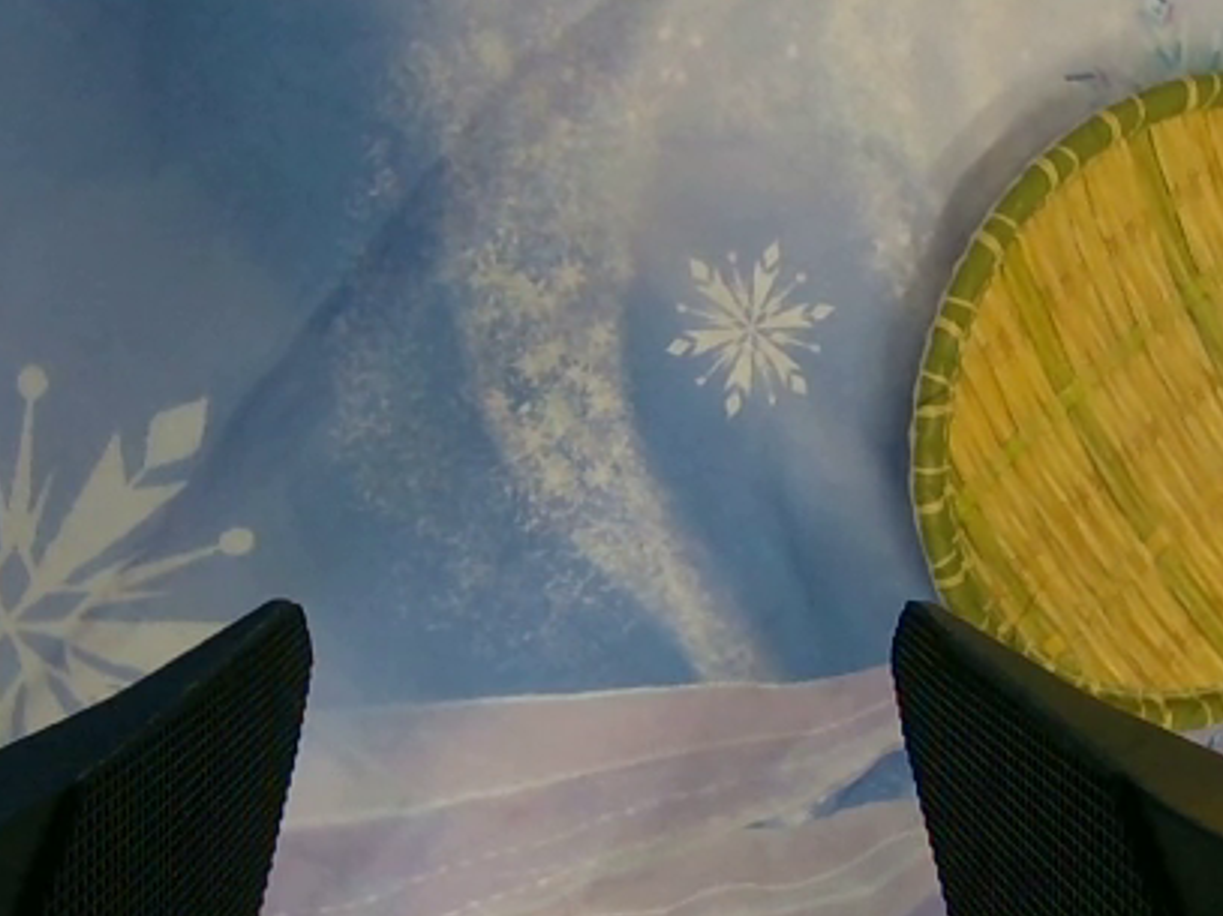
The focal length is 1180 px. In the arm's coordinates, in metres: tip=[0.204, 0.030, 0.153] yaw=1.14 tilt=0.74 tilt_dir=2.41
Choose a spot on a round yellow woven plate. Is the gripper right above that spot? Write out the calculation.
Round yellow woven plate: pixel (1200, 385)
Going straight down, the gripper lands at: (452, 467)
Offset right in the picture ≈ 0.205 m
Offset up in the picture ≈ 0.015 m
Picture right, in the arm's axes = (cos(yaw), sin(yaw)) = (cos(1.14), sin(1.14)) = (0.418, 0.909)
Picture up, in the arm's axes = (-sin(yaw), cos(yaw)) = (-0.909, 0.418)
Move = offset right × picture right + offset up × picture up = 0.205 × (0.418, 0.909) + 0.015 × (-0.909, 0.418) = (0.072, 0.193) m
New position = tip + move = (0.204, 0.030) + (0.072, 0.193) = (0.276, 0.223) m
Distance to move = √(0.072² + 0.193²) = 0.206 m
Lined up (within 0.02 m)? 0.206 ≥ 0.02, so no
